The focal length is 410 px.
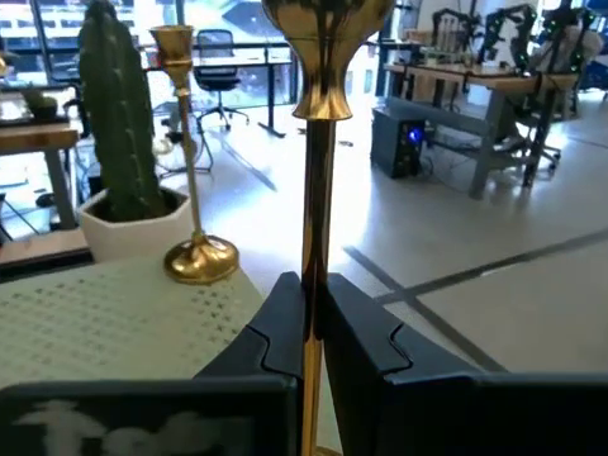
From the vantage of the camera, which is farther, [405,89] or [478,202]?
[405,89]

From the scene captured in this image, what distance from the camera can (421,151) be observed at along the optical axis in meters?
3.60

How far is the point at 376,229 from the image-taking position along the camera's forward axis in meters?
2.64

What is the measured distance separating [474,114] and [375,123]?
2.618 ft

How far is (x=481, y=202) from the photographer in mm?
3065

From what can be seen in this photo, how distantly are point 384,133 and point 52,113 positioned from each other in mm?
2614

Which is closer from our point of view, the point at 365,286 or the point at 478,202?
the point at 365,286

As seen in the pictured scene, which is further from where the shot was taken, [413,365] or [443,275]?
[443,275]

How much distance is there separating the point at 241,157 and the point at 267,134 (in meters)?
0.83

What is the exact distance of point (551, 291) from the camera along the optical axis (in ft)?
6.80

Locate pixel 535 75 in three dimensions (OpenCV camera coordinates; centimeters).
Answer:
(164.7, -108.9, 300.0)

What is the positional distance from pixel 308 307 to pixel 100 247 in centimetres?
45.7

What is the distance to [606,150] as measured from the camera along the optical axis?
14.112 ft

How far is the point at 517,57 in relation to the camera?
314.6 centimetres

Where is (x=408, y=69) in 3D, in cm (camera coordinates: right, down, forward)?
(92.8, -141.7, 370.4)

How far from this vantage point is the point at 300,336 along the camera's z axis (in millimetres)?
71

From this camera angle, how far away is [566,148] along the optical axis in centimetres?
429.7

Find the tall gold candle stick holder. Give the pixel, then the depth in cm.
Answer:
(319,152), 8.5 cm
